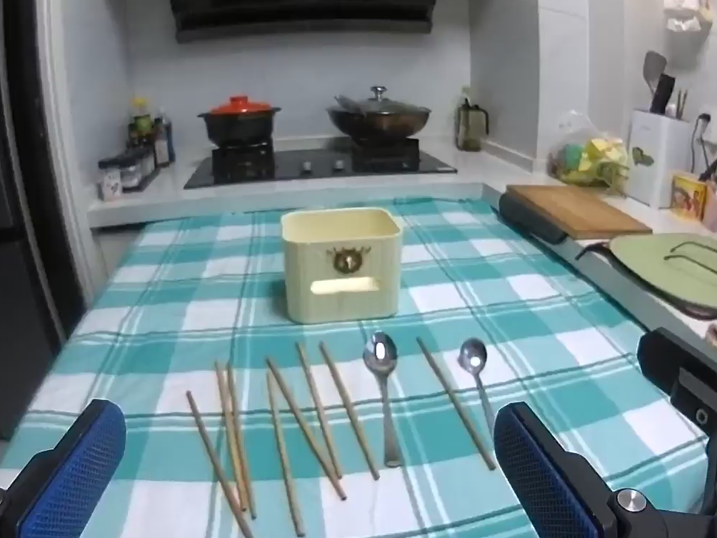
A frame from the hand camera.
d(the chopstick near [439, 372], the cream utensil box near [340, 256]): 8 inches
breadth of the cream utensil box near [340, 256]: 6 inches
